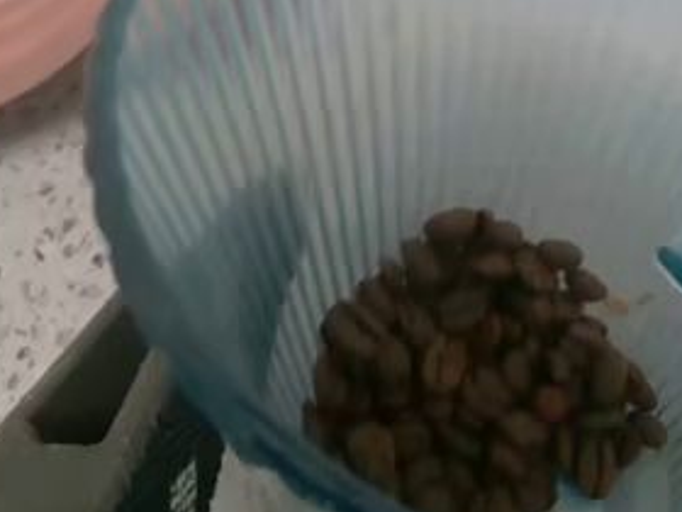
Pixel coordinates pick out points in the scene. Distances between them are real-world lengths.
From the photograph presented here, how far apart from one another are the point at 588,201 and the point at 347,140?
1.87 inches

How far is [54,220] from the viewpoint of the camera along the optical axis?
0.183 m

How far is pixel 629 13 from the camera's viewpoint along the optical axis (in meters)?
0.123

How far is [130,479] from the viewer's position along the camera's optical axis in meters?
0.078

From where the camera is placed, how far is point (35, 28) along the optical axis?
15.2 centimetres

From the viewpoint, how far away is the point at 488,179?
0.475ft

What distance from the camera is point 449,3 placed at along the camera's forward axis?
0.410 ft

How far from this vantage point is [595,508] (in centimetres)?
13.4

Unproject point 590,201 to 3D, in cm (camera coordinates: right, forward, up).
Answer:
(4.7, 14.3, 1.0)

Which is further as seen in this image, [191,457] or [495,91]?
[495,91]

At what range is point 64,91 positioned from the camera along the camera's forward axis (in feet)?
0.658

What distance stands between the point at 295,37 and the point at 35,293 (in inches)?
3.56

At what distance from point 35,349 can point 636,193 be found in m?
0.121

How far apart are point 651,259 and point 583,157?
2.3cm

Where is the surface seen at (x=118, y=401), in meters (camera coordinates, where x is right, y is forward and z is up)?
(-0.023, 0.087, -0.015)

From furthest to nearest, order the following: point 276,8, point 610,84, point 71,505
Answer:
point 610,84, point 276,8, point 71,505

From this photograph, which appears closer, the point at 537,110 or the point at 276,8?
the point at 276,8

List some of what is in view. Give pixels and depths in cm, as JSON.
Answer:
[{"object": "cup", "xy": [668, 213], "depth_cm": 13.6}]
